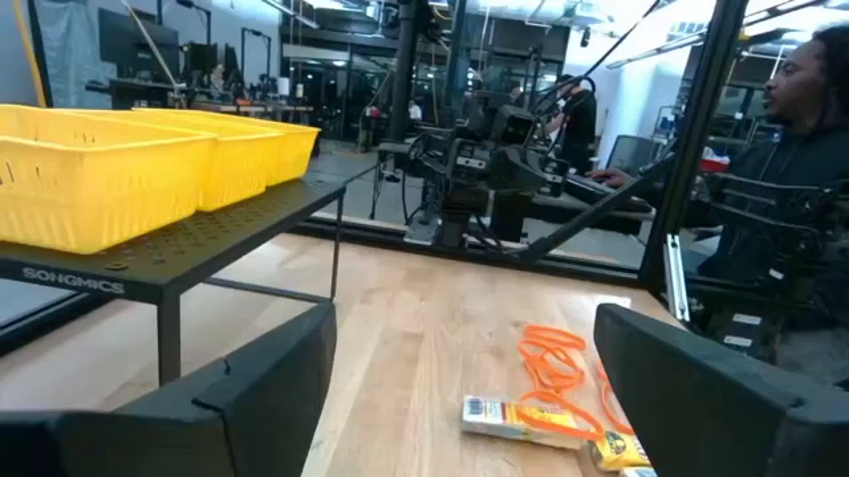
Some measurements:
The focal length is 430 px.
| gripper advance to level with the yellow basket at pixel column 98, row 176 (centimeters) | 10.1 |
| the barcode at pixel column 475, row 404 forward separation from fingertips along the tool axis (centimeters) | 19.6 |
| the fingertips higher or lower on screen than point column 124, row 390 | higher |
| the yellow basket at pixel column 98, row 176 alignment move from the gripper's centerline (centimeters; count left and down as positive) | (16.5, -1.6) |
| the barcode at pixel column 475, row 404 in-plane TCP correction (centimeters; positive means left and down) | (-2.9, 19.5) |
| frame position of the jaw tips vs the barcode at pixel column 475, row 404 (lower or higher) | higher |
